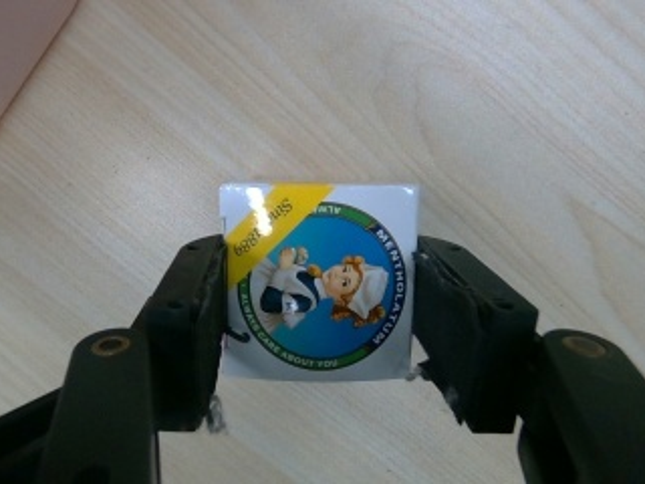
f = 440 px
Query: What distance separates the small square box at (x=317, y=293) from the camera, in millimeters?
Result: 92 mm
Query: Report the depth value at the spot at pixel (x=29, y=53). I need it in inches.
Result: 5.3 in
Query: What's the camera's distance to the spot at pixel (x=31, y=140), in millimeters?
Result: 149 mm
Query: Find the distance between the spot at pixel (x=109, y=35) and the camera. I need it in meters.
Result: 0.144 m
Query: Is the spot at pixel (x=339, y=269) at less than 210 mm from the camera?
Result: yes
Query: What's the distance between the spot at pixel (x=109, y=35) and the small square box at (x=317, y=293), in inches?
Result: 4.8 in
